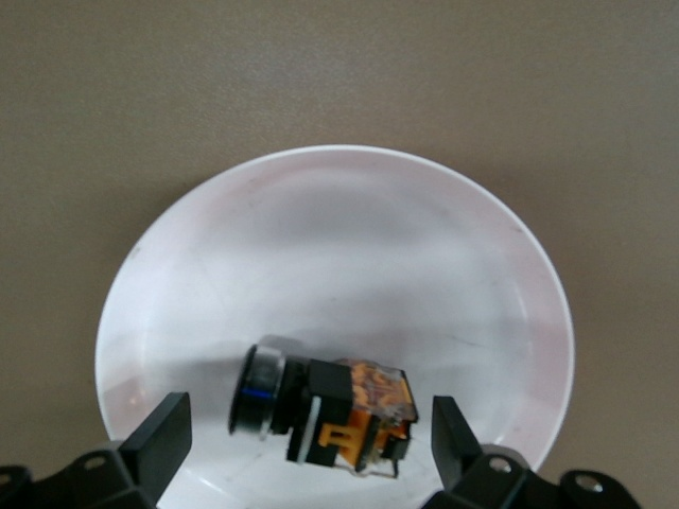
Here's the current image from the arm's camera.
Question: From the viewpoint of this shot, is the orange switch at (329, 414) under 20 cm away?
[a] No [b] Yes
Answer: b

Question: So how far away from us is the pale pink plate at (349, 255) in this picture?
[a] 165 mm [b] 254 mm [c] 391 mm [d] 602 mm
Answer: a

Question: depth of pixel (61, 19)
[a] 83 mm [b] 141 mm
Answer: b

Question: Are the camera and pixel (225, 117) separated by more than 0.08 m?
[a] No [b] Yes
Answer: b

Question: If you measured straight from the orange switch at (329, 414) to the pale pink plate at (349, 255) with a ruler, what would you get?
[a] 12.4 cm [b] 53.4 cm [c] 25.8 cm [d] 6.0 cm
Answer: d

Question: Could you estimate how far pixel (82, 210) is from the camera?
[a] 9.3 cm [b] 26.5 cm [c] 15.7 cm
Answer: c

